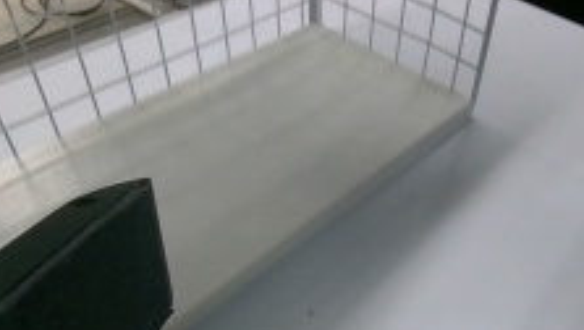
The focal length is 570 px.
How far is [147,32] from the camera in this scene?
48.1 centimetres

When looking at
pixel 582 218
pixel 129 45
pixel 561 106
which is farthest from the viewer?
pixel 129 45

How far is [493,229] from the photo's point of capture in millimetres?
313

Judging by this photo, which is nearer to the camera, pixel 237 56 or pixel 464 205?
pixel 464 205

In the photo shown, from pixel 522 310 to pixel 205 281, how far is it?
0.516 ft

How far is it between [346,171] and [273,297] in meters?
0.09

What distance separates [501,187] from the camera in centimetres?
34.0

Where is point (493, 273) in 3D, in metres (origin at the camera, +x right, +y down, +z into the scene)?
(0.108, 0.058, 0.289)

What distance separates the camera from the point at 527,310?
10.61 inches

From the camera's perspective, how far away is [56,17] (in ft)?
6.12

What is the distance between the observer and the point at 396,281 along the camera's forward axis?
0.943 feet

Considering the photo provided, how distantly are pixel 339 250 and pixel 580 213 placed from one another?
150 millimetres

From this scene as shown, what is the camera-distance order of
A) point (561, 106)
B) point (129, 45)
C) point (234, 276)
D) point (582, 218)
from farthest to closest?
point (129, 45) > point (561, 106) > point (582, 218) > point (234, 276)

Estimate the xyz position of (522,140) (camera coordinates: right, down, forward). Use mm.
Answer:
(158, -18, 376)

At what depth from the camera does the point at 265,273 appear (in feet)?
0.96

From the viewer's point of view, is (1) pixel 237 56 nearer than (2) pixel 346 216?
No

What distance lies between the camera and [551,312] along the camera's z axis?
268 mm

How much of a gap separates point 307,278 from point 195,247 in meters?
0.06

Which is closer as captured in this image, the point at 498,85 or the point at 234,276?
the point at 234,276

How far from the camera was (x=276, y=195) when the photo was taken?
1.039 feet

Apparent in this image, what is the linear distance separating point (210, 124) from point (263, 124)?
3.2 centimetres

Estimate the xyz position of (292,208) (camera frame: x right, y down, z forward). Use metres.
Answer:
(0.001, 0.023, 0.309)

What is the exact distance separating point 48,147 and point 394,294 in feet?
0.70
